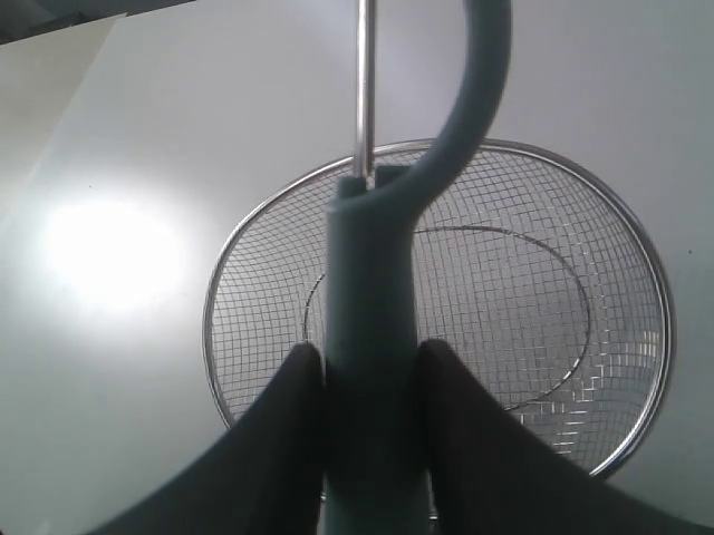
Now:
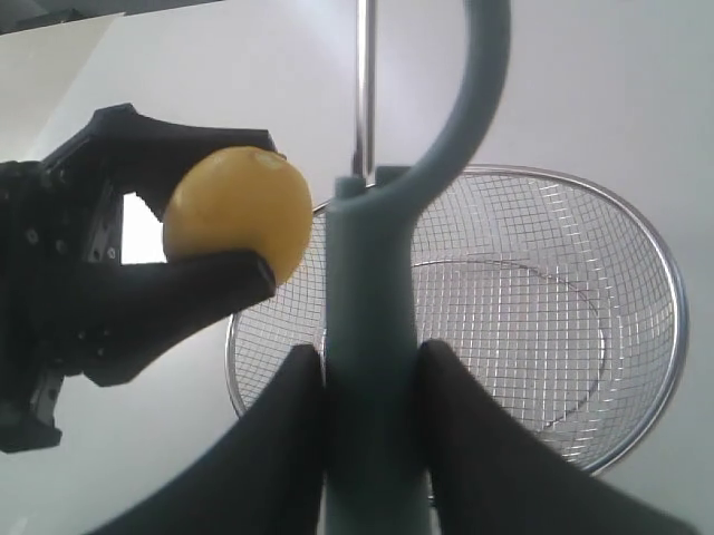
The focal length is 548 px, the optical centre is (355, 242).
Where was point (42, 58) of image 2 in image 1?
[48, 63]
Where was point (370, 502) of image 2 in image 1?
moved
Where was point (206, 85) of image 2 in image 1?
[207, 81]
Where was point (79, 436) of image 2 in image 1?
[94, 441]
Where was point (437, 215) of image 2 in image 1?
hidden
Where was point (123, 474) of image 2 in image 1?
[137, 478]
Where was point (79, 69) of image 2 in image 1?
[84, 73]
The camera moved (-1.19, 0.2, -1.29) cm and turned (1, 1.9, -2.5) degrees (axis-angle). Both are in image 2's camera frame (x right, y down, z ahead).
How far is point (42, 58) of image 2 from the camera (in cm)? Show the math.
In image 1: (48, 63)
Lens distortion: small
Corrected for the turn = (48, 63) rotated by (-1, -1.9, 2.5) degrees = (34, 56)
Parallax in x = 34 - 42 = -8 px, too small to triangulate
Depth ≈ 114.4 cm
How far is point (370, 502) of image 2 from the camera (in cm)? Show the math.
In image 1: it moved, so can't triangulate
Depth ≈ 10.2 cm
